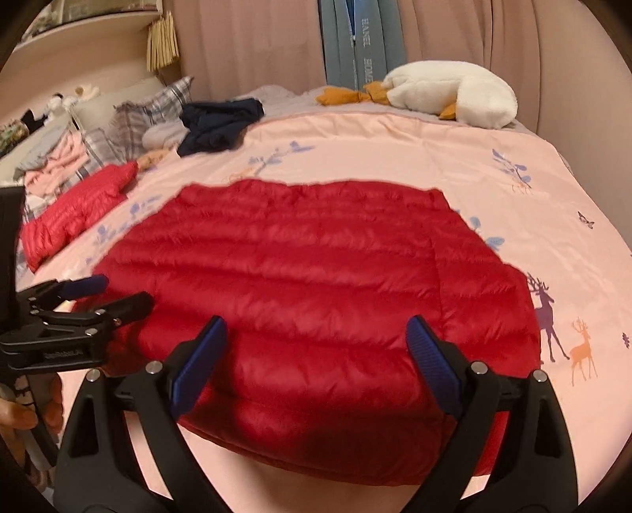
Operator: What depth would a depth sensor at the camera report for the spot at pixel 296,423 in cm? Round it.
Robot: 10 centimeters
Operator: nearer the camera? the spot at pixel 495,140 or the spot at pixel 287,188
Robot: the spot at pixel 287,188
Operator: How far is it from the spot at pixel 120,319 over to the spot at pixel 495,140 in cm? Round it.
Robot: 84 centimeters
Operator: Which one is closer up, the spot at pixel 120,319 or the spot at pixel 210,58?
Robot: the spot at pixel 120,319
